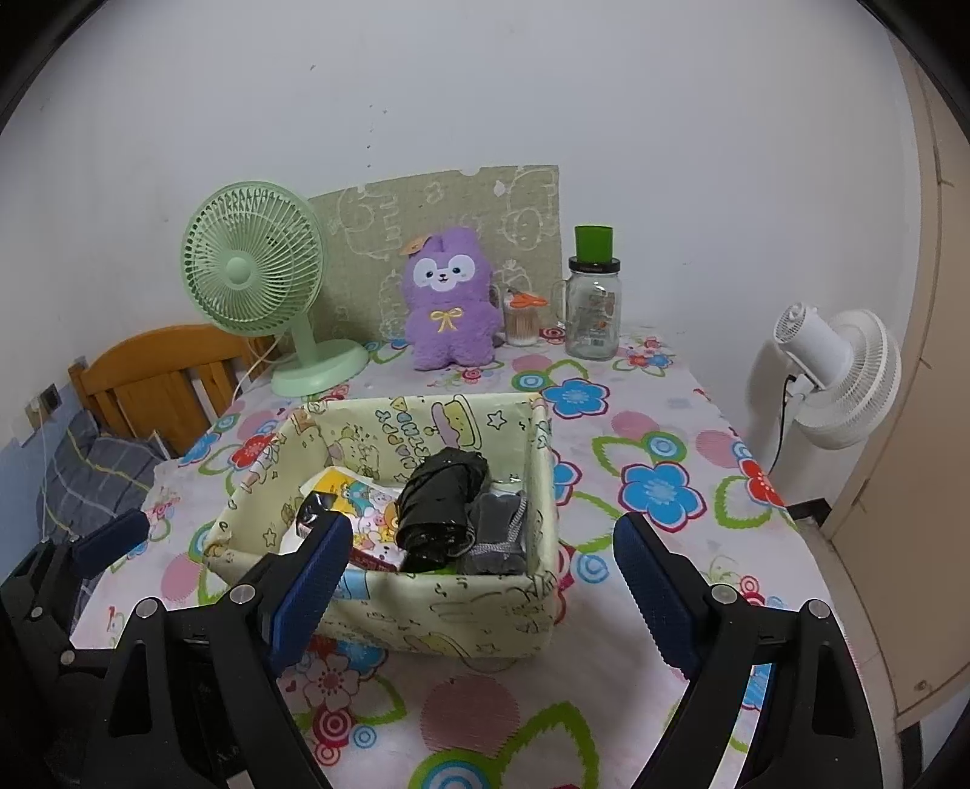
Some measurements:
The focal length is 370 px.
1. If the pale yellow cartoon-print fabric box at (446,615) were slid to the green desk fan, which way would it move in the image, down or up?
up
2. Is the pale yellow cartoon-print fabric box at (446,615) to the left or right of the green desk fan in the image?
right
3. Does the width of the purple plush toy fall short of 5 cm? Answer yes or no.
no
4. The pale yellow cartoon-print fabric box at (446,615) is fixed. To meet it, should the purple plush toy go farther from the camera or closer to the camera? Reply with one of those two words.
closer
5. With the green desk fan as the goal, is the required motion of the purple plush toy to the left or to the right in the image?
left
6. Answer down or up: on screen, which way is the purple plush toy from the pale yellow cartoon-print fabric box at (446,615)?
up
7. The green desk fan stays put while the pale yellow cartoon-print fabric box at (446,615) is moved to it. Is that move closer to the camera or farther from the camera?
farther
